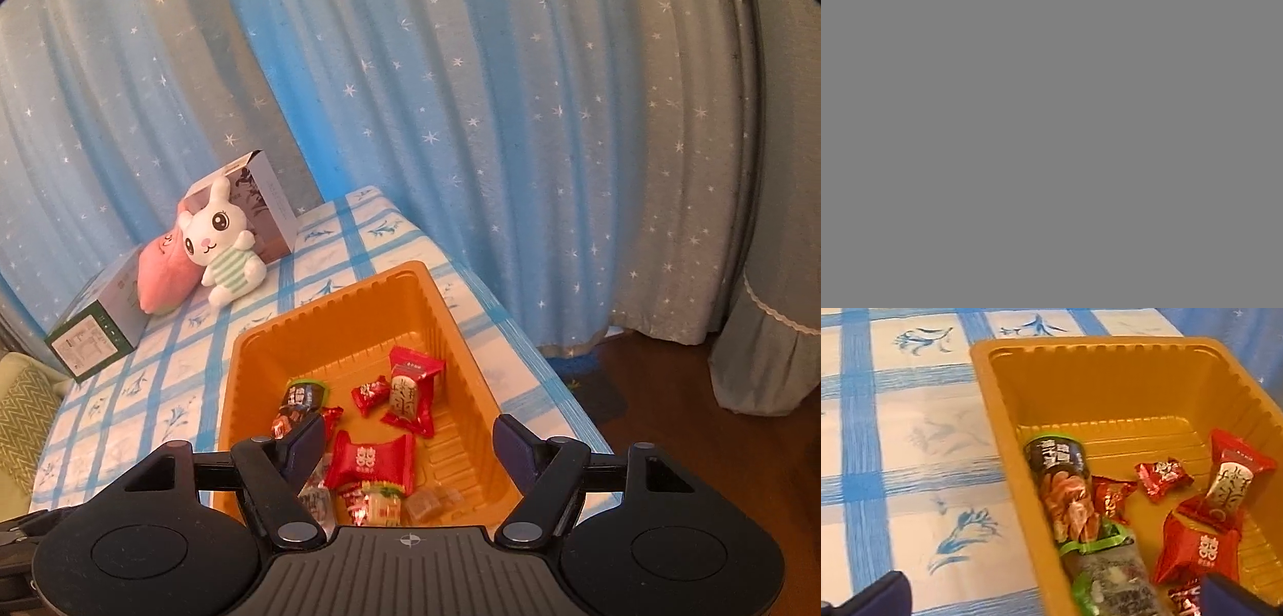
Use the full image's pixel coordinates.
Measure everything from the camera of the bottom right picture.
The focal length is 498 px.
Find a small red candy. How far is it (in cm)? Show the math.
Location: (1163, 476)
Edges: (1140, 486), (1182, 465)
Size in pixels = sqrt((1182 - 1140)**2 + (486 - 465)**2) = 47 px
Real size ~ 3.5 cm
Depth = focal length * real size / size in pixels = 498 * 3.5 / 47 = 37.1 cm
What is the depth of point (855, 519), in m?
0.30
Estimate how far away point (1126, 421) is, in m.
0.41
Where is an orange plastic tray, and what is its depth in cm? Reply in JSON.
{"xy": [1116, 370], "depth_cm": 38.8}
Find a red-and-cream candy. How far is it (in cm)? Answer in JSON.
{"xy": [1233, 483], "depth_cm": 32.8}
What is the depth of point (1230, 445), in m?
0.34
